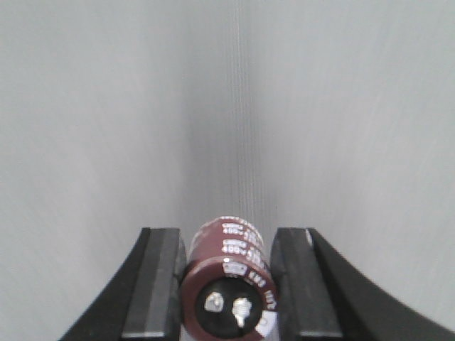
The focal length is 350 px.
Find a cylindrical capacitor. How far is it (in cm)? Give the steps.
Pixel: (228, 291)
Endpoints: (184, 278), (271, 278)
Size in pixels = 271 − 184 = 87 px
Actual size ≈ 2.4 cm
Distance from the camera = focal length × actual size ÷ size in pixels = 350 × 2.4 ÷ 87 = 9.7 cm
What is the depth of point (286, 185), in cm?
22.5
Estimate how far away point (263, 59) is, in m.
0.242
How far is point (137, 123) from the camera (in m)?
0.233
